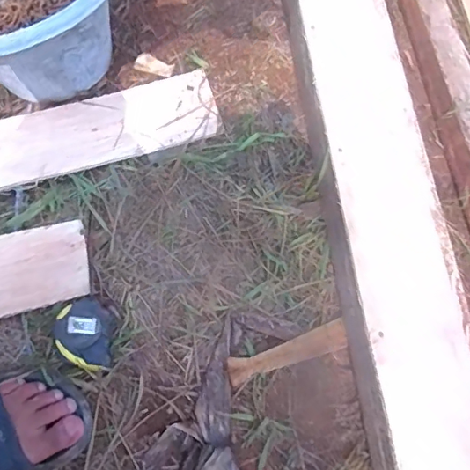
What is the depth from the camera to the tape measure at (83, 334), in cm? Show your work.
Opposite edges: (89, 296), (89, 370)
Real size across the line of sight: about 8.5 cm
Size in the image = 370 - 296 = 74 px
Focal length: about 490 px
Depth = focal length * real size / size in the image = 490 * 8.5 / 74 = 56.3 cm
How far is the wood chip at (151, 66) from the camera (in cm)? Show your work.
Opposite edges: (135, 60), (173, 69)
Real size across the line of sight: about 5.6 cm
Size in the image = sqrt((173 - 135)^2 + (69 - 60)^2) = 39 px
Depth = focal length * real size / size in the image = 490 * 5.6 / 39 = 70.4 cm
